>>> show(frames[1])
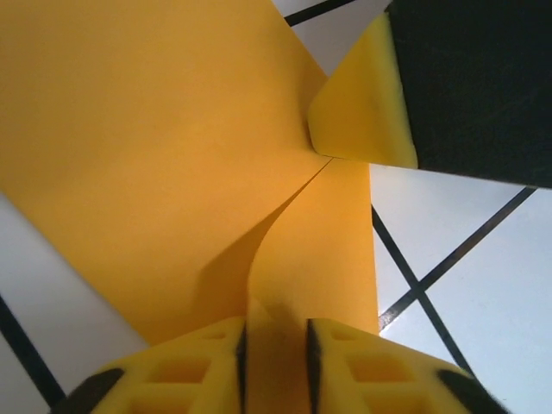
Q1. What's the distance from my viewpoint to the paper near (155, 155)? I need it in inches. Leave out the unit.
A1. 3.7

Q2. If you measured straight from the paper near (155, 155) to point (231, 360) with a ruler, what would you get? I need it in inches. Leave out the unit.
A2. 2.3

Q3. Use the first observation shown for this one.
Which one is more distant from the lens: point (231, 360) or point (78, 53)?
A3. point (78, 53)

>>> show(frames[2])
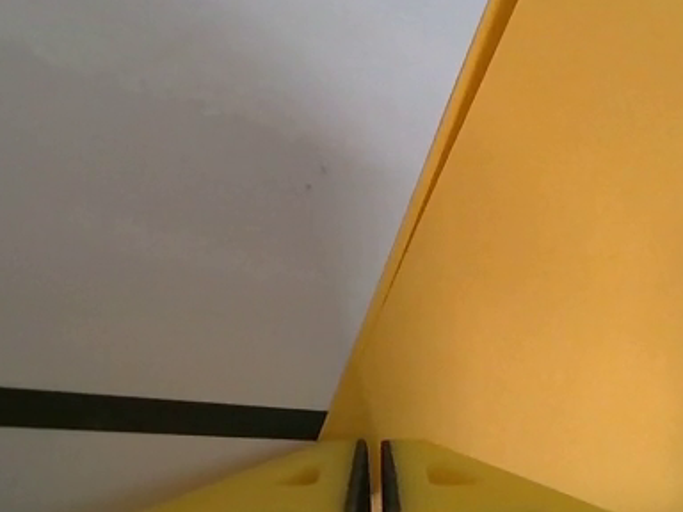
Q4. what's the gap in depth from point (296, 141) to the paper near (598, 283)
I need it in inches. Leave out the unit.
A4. 1.4

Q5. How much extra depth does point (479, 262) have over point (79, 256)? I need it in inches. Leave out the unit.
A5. 1.2

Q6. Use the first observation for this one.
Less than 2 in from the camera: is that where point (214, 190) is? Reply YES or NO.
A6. NO

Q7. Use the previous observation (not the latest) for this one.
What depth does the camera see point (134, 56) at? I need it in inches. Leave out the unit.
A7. 3.8

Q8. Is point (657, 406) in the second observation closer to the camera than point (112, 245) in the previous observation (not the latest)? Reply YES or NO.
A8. NO

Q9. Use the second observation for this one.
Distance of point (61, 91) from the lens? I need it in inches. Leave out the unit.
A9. 2.8

